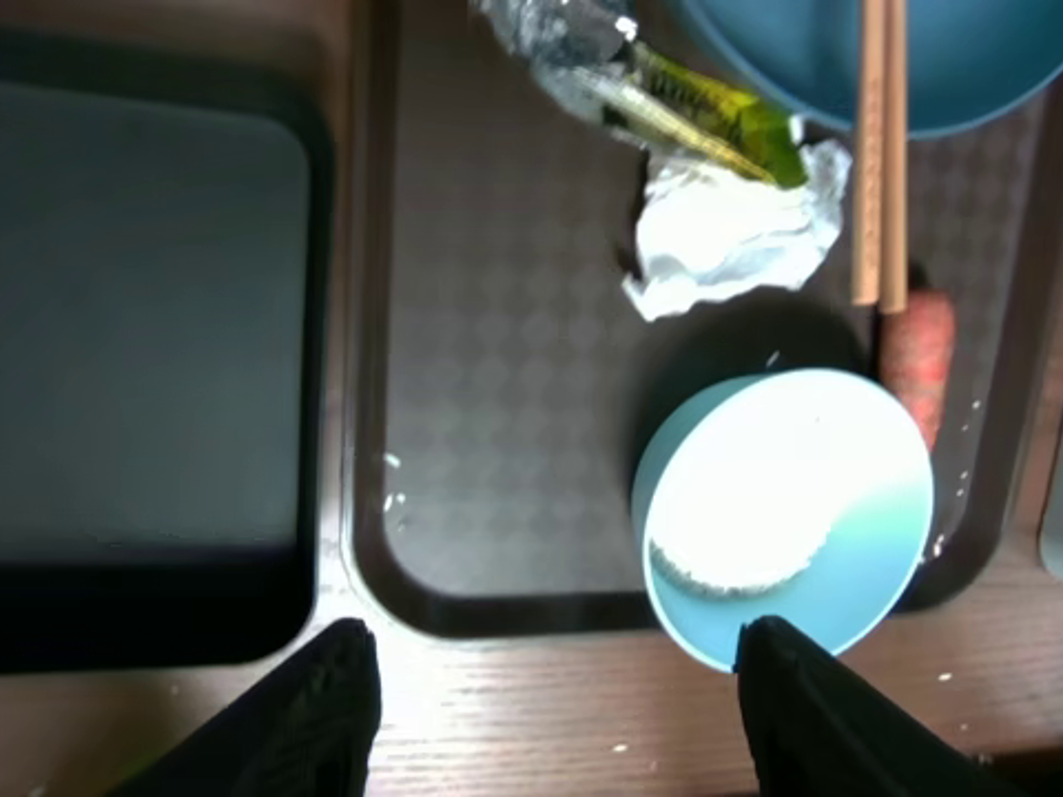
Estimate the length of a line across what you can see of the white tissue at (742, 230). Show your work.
Actual size ≈ 7.8 cm
Edge pixels: (637, 239), (840, 223)
Apparent size = √((840 − 637)² + (239 − 223)²) = 204 px
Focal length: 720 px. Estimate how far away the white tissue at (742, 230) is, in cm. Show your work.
Depth = focal length × actual size ÷ apparent size = 720 × 7.8 ÷ 204 = 27.5 cm
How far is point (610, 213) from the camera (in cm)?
27.0
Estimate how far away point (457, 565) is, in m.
0.285
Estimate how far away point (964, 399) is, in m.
0.328
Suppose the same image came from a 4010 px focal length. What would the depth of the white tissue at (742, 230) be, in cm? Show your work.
Depth = focal length × actual size ÷ apparent size = 4010 × 7.8 ÷ 204 = 153.3 cm
